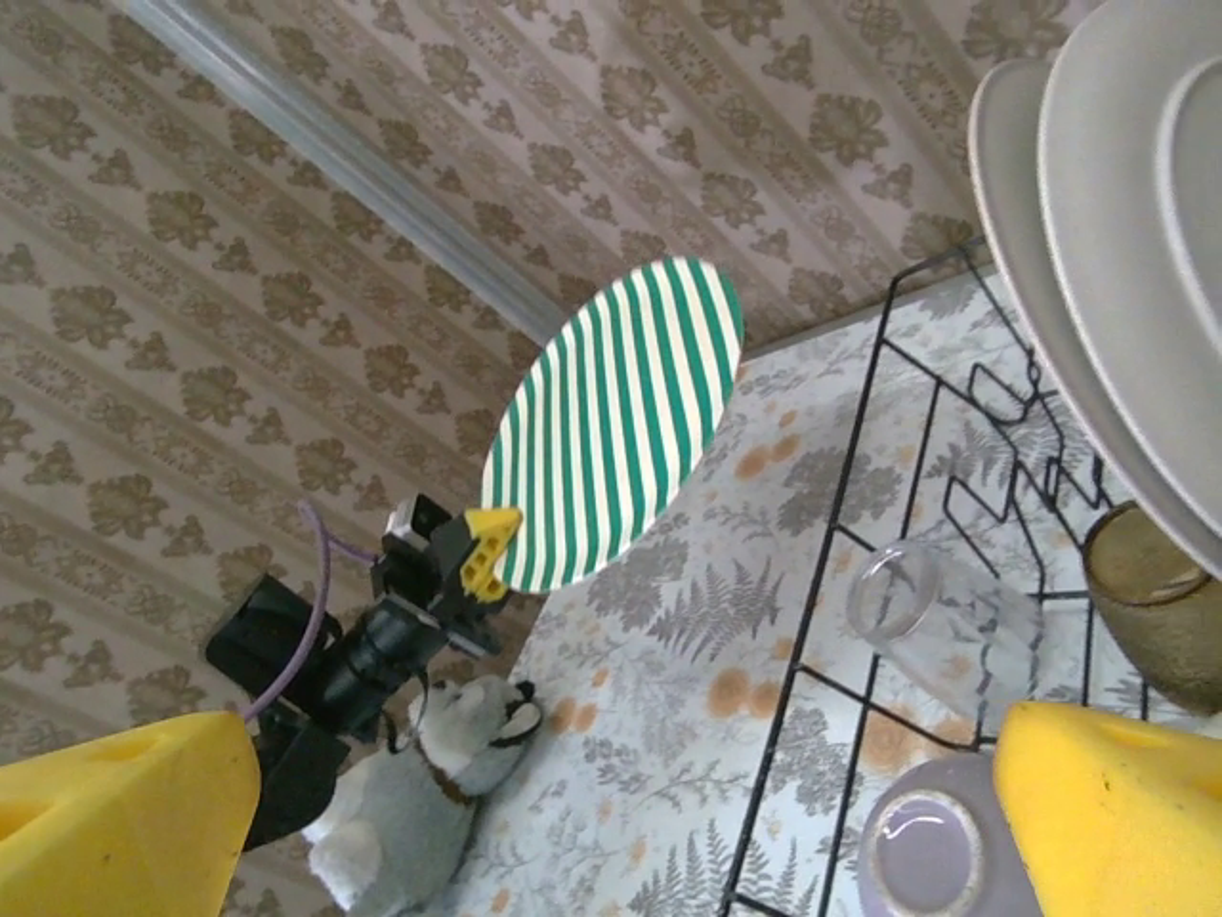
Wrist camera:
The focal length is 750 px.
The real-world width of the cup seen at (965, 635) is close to 6.5 centimeters.
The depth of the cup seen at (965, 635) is 35.3 centimeters.
